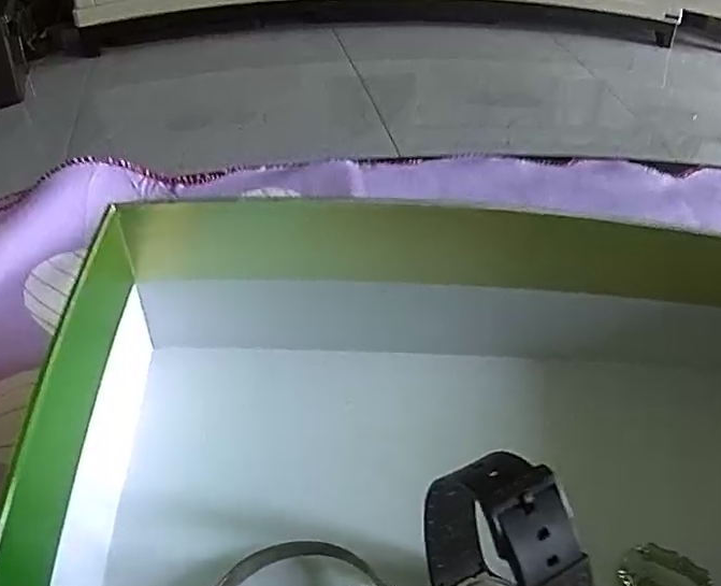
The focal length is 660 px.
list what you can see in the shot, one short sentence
There's a green-rimmed box with a black buckled strap, a curved metallic band and a small shiny greenish item in it, on a purple cloth above a grey tiled floor.
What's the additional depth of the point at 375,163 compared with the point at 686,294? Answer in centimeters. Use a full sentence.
The point at 375,163 is more remote from the camera than the point at 686,294 by 12.7 cm.
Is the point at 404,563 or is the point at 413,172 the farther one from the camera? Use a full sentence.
Seen from the camera, of the point at 404,563 and the point at 413,172 the further one is the point at 413,172.
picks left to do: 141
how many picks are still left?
141 picks
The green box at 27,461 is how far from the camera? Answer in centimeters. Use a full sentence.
From the viewpoint of this photo, the green box at 27,461 is 13.9 cm away.
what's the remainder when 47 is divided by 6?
The remainder is 5, since 6 times 7 is 42.
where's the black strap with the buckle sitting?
in the open box
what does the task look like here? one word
Sorting
